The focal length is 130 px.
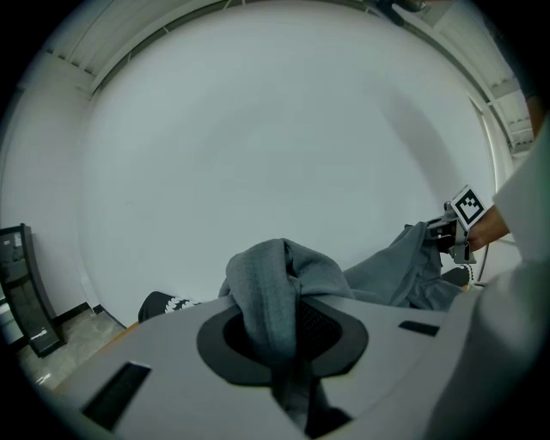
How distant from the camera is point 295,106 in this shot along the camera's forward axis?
13.23 inches

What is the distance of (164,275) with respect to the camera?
1.382 feet

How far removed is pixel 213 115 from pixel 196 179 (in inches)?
9.08

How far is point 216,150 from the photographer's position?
1.199ft

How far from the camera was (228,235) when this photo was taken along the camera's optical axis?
39.6 centimetres

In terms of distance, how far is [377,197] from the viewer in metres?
0.372

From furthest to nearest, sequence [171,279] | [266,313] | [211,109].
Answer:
[171,279], [211,109], [266,313]

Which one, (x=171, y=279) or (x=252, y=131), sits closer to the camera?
(x=252, y=131)

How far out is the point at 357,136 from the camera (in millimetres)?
340

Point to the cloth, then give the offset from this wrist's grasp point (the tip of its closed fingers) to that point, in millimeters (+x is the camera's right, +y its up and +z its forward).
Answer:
(276, 292), offset (-8, 14, -44)

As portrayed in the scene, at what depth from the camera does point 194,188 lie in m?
0.383

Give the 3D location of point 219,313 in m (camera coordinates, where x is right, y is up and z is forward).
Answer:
(-0.034, -0.056, 0.064)

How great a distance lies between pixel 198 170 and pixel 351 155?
493mm

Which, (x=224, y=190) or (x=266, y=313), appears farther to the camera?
(x=224, y=190)

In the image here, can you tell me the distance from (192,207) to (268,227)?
0.264m

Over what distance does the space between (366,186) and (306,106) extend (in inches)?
12.72

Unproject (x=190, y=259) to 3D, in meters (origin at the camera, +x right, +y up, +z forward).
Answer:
(-0.312, -0.140, 0.408)

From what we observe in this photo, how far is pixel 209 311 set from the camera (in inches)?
2.55
